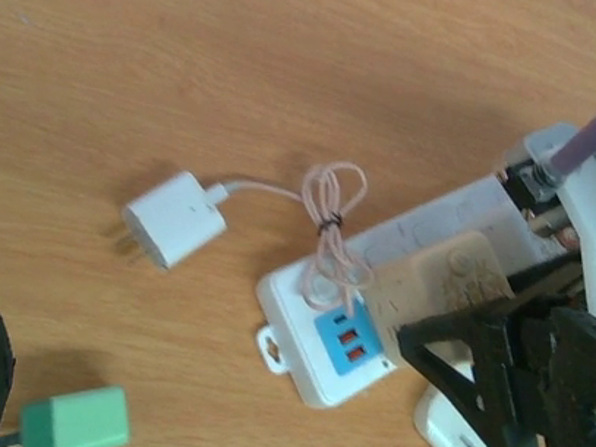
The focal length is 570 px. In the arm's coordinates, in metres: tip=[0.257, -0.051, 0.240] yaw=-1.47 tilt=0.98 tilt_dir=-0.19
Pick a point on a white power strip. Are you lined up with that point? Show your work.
White power strip: pixel (331, 355)
Where the gripper would land if lowered vertically: (103, 395)
Gap right in the picture ~ 0.121 m
Gap up in the picture ~ 0.024 m
Picture right, in the arm's axes = (cos(yaw), sin(yaw)) = (cos(-1.47), sin(-1.47)) = (0.101, -0.995)
Picture up, in the arm's axes = (-sin(yaw), cos(yaw)) = (0.995, 0.101)
Move = gap right * picture right + gap up * picture up = 0.121 * (0.101, -0.995) + 0.024 * (0.995, 0.101) = (0.036, -0.118) m
New position = tip + move = (0.257, -0.051) + (0.036, -0.118) = (0.293, -0.169) m
Length of the move = sqrt(0.036**2 + (-0.118)**2) = 0.123 m
Lined up (within 0.02 m)? 0.123 >= 0.02, so no
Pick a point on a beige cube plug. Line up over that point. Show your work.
Beige cube plug: pixel (448, 276)
Where the gripper would land if lowered vertically: (103, 395)
Gap right in the picture ~ 0.157 m
Gap up in the picture ~ 0.059 m
Picture right, in the arm's axes = (cos(yaw), sin(yaw)) = (cos(-1.47), sin(-1.47)) = (0.101, -0.995)
Picture up, in the arm's axes = (-sin(yaw), cos(yaw)) = (0.995, 0.101)
Move = gap right * picture right + gap up * picture up = 0.157 * (0.101, -0.995) + 0.059 * (0.995, 0.101) = (0.075, -0.150) m
New position = tip + move = (0.257, -0.051) + (0.075, -0.150) = (0.332, -0.201) m
Length of the move = sqrt(0.075**2 + (-0.150)**2) = 0.168 m
Lined up before the move (within 0.02 m)? 0.168 >= 0.02, so no
